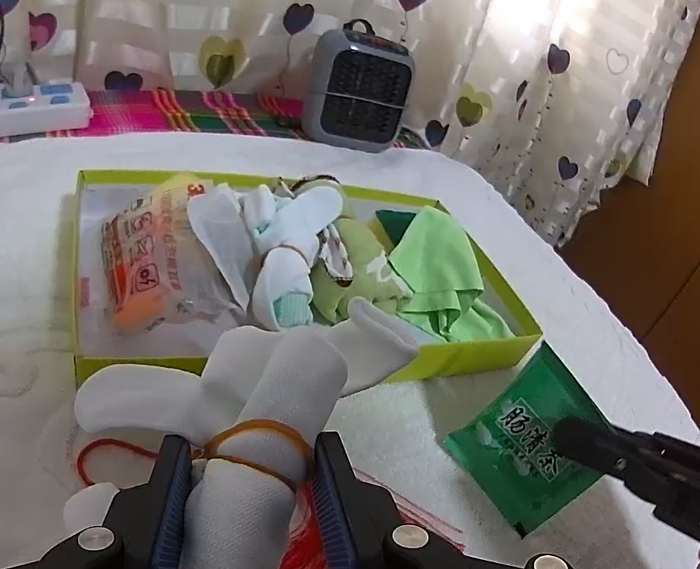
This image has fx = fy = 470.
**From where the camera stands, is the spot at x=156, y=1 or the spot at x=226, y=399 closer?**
spot at x=226, y=399

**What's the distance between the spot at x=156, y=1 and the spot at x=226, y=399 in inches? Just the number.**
19.1

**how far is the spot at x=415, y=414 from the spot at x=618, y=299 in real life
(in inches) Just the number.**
39.7

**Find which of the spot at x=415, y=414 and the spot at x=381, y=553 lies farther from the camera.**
spot at x=415, y=414

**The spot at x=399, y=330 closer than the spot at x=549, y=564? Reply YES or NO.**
NO

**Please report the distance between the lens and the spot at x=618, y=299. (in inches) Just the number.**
40.8

